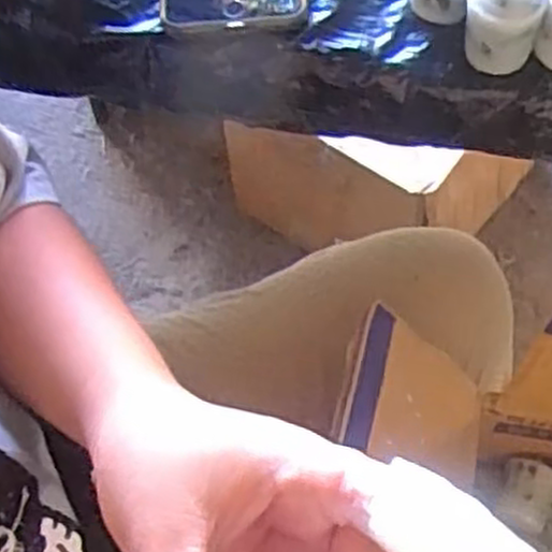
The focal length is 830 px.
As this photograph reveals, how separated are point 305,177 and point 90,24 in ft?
1.798

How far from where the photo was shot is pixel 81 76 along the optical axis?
1.563 feet

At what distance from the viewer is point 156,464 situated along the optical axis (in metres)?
0.263

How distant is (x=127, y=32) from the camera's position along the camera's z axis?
1.481ft

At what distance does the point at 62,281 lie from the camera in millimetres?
366

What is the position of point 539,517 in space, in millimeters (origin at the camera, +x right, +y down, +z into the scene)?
(178, 163, 563)

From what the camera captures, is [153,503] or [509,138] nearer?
[153,503]

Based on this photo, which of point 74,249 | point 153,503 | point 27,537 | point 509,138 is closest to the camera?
point 153,503

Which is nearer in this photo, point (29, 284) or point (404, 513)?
point (404, 513)

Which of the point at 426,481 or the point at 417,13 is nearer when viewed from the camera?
the point at 426,481

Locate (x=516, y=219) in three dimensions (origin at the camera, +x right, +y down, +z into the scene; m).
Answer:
(0.355, -0.083, 1.220)

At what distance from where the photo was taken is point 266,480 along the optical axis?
246 mm

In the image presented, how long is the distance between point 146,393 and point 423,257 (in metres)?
0.305

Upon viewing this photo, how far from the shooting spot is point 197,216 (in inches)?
48.43

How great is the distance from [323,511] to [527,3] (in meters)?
0.276

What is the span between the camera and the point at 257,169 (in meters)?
1.038

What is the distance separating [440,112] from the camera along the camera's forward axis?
0.440 m

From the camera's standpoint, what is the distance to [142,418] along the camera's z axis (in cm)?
28.5

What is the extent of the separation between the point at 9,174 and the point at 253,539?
22.3 cm

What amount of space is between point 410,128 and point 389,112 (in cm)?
1.6

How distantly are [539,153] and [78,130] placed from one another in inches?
38.16

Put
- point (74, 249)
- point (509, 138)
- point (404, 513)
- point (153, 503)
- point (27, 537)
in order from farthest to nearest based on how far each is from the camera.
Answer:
1. point (509, 138)
2. point (74, 249)
3. point (27, 537)
4. point (153, 503)
5. point (404, 513)

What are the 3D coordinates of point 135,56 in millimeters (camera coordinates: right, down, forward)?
(-77, -121, 457)
